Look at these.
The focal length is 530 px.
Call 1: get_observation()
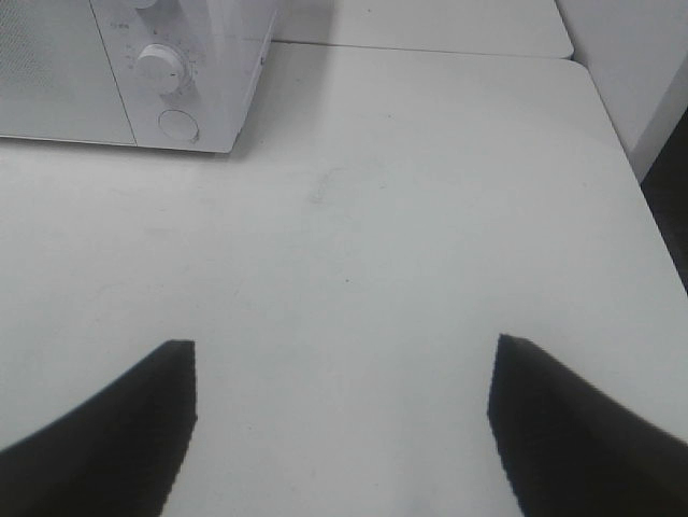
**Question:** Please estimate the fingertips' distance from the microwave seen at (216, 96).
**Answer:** 15.9 inches

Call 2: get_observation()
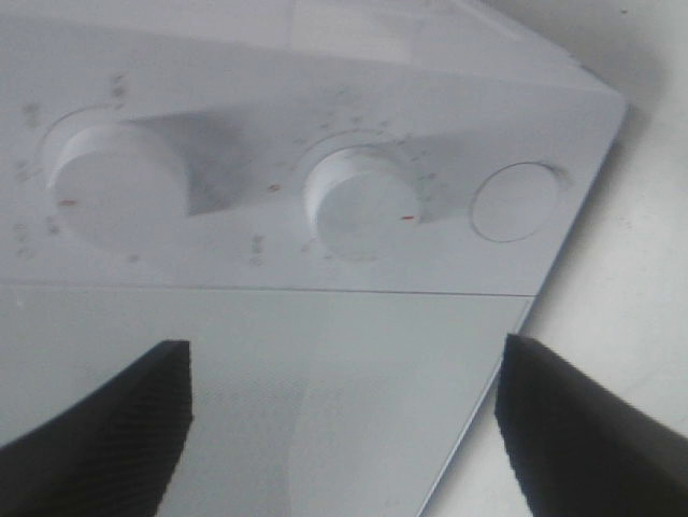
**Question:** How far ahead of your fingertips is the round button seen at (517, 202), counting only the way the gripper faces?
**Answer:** 3.6 inches

